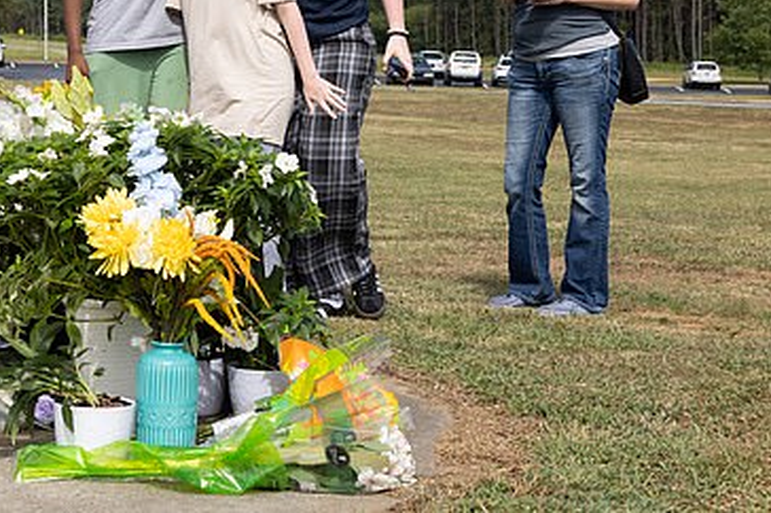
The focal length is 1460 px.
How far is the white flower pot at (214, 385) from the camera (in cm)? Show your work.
Endpoints: (210, 359), (212, 417)
Actual size: about 17.3 cm
Size in pixels = sqrt((212 - 210)^2 + (417 - 359)^2) = 58 px
Depth = focal length * actual size / size in pixels = 1460 * 17.3 / 58 = 435.5 cm
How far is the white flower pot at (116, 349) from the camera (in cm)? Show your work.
Endpoints: (112, 302), (113, 395)
Actual size: about 26.7 cm
Size in pixels = sqrt((113 - 112)^2 + (395 - 302)^2) = 93 px
Depth = focal length * actual size / size in pixels = 1460 * 26.7 / 93 = 419.2 cm
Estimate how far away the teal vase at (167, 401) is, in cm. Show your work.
Endpoints: (168, 342), (165, 447)
Actual size: about 27.9 cm
Size in pixels = sqrt((168 - 165)^2 + (447 - 342)^2) = 105 px
Depth = focal length * actual size / size in pixels = 1460 * 27.9 / 105 = 387.9 cm
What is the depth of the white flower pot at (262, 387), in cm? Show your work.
Endpoints: (227, 381), (289, 381)
Actual size: about 17.8 cm
Size in pixels = 289 - 227 = 62 px
Depth = focal length * actual size / size in pixels = 1460 * 17.8 / 62 = 419.2 cm
